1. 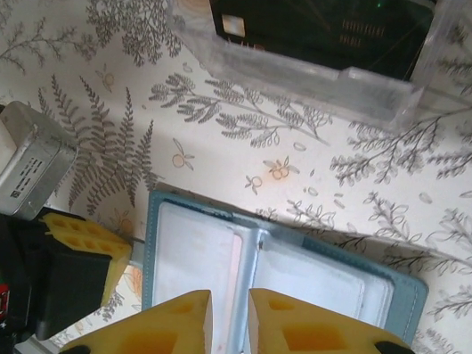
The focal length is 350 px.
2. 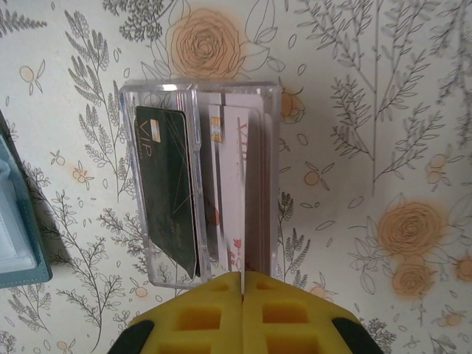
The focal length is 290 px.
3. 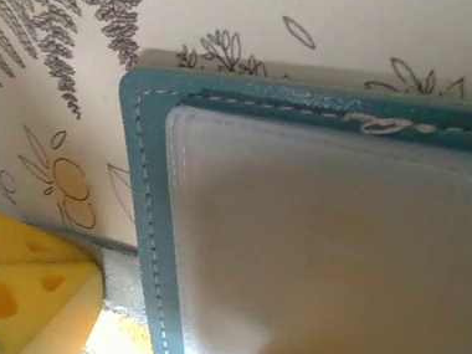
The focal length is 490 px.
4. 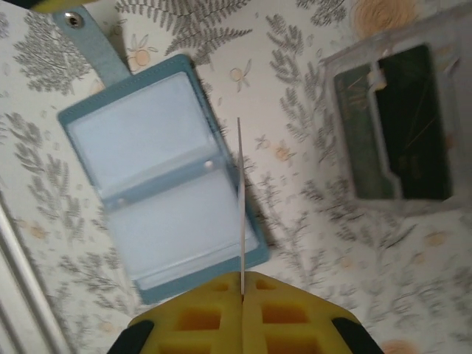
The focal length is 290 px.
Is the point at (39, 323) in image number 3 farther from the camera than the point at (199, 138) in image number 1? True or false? False
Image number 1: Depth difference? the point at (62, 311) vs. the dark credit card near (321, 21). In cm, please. 6.5 cm
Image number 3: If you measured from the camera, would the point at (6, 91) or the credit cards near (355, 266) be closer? The credit cards near (355, 266)
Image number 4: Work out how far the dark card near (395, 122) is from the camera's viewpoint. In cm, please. 16.8 cm
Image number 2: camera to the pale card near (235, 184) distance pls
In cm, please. 12.7 cm
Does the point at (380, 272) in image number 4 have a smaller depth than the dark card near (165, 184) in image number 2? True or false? False
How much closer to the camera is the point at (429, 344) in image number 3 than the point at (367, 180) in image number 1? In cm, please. 9.4 cm
